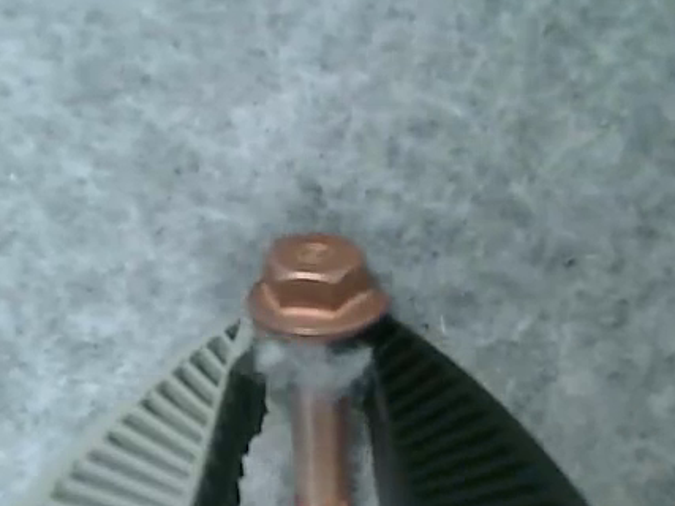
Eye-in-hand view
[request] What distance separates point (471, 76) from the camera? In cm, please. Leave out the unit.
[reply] 10.4
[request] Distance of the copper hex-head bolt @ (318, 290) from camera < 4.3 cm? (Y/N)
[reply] N
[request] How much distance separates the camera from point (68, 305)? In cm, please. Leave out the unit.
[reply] 11.4
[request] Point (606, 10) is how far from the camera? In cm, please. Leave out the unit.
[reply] 10.2
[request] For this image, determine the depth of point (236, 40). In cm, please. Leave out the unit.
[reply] 10.1
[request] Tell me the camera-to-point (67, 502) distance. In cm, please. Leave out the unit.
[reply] 8.3
